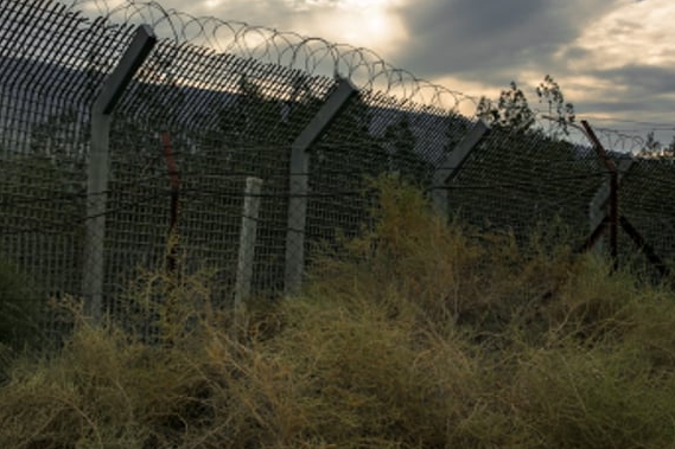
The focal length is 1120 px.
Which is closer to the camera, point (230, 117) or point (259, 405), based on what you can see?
point (259, 405)

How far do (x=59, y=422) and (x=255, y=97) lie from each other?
418 cm

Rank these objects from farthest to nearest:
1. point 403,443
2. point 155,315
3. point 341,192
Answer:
point 341,192 → point 155,315 → point 403,443

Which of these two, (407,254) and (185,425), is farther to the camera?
(407,254)

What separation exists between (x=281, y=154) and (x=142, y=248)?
1.79 meters

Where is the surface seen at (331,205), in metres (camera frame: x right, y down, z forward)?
(-0.05, -0.16, 9.52)

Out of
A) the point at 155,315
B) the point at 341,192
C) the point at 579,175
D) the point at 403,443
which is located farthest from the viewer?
the point at 579,175

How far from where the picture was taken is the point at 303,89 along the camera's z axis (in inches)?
358

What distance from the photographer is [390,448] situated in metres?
4.68

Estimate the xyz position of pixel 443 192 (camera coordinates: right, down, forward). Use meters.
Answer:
(0.97, -0.30, 10.36)

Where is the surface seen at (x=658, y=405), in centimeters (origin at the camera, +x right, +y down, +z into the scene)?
(149, 84, 527)

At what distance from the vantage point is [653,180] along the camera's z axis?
12105 mm

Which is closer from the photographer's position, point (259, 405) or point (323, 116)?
point (259, 405)

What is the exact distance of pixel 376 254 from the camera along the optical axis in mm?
8640

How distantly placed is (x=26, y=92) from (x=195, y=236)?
5.61 feet

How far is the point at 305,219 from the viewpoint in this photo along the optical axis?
363 inches

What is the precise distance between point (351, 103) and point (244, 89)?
1060 mm

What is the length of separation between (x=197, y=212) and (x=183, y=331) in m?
2.69

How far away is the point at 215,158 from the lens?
855 centimetres

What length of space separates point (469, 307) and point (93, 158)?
2.73m

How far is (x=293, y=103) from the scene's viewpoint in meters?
9.11

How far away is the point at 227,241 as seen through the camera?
856 centimetres

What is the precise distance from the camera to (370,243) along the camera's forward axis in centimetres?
863
